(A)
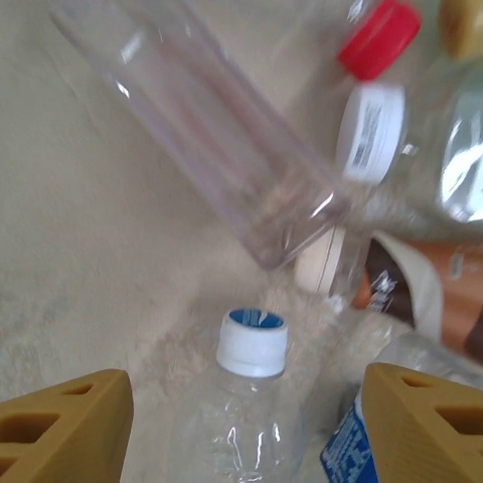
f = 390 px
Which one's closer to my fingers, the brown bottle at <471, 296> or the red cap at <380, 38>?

the brown bottle

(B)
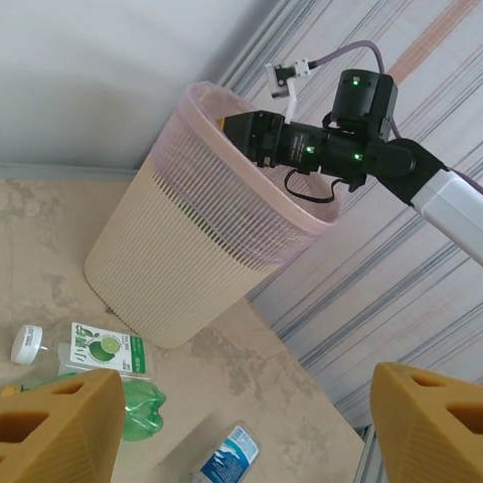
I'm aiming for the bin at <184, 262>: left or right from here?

left

